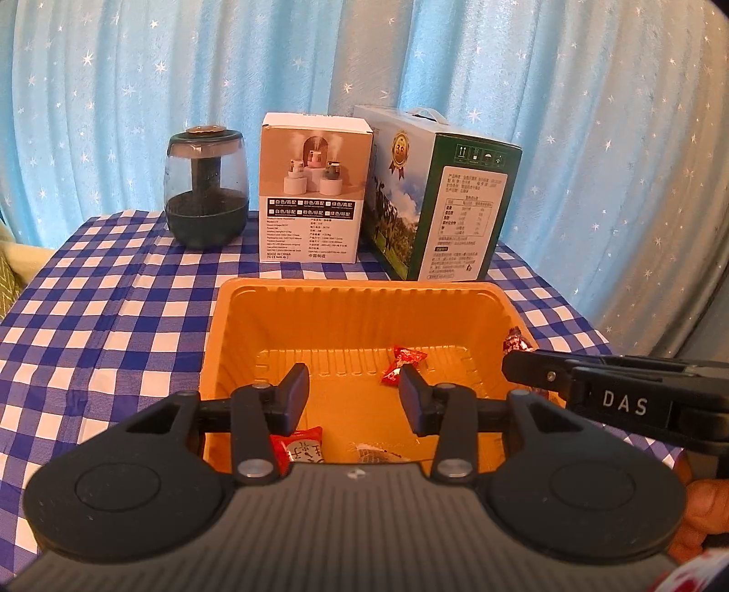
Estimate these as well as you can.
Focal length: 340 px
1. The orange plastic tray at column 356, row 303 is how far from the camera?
Close to 31.3 centimeters.
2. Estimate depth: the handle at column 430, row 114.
It's roughly 42.7 centimeters from the lens.
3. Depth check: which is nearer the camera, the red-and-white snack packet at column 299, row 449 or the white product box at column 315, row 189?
That's the red-and-white snack packet.
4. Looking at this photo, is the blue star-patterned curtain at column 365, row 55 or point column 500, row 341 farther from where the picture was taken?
I'd go with the blue star-patterned curtain at column 365, row 55.
